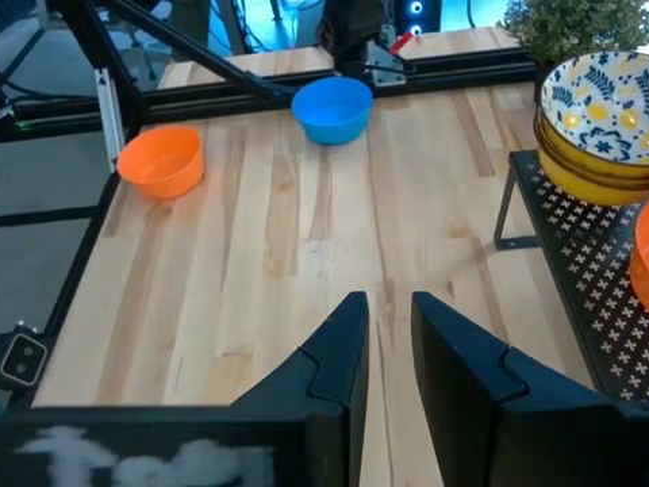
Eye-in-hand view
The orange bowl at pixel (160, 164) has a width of 119 mm.
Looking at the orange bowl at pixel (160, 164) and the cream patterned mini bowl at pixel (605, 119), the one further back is the orange bowl.
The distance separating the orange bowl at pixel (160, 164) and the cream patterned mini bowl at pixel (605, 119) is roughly 570 mm.
